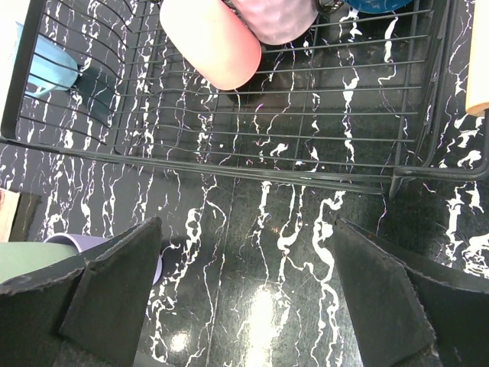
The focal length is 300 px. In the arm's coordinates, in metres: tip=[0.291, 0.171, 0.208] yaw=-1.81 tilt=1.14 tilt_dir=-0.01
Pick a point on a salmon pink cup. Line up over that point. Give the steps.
Salmon pink cup: at (210, 42)
Going straight down, the gripper lands at: (326, 239)
Error right in the picture ≈ -0.081 m
Error up in the picture ≈ 0.195 m
Picture right, in the arm's axes = (cos(yaw), sin(yaw)) = (cos(-1.81), sin(-1.81)) = (-0.237, -0.972)
Picture up, in the arm's axes = (-sin(yaw), cos(yaw)) = (0.972, -0.237)
Move = error right · picture right + error up · picture up = -0.081 · (-0.237, -0.972) + 0.195 · (0.972, -0.237) = (0.209, 0.033) m
Target = tip + move = (0.291, 0.171) + (0.209, 0.033) = (0.500, 0.204) m
Length of the move = √(0.209² + 0.033²) = 0.212 m
Lined up already (within 0.02 m)? 0.212 ≥ 0.02, so no
